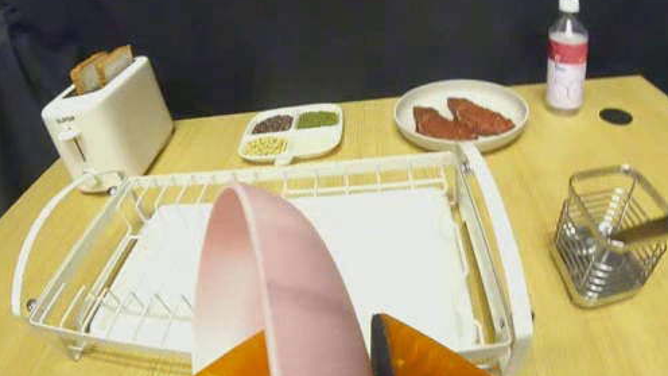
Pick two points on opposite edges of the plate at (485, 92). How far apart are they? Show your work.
Real span ≈ 20.4 cm
Opposite edges: (393, 113), (527, 117)
Apparent span = √((527 − 393)² + (117 − 113)²) = 134 px
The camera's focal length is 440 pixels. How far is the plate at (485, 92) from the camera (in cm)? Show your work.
Distance = focal length × real span ÷ apparent span = 440 × 20.4 ÷ 134 = 67.0 cm
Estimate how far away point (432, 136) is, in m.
0.599
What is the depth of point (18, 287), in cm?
27.0
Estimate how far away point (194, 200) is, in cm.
54.4
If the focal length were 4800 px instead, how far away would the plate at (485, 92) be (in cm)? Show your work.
Distance = focal length × real span ÷ apparent span = 4800 × 20.4 ÷ 134 = 730.7 cm
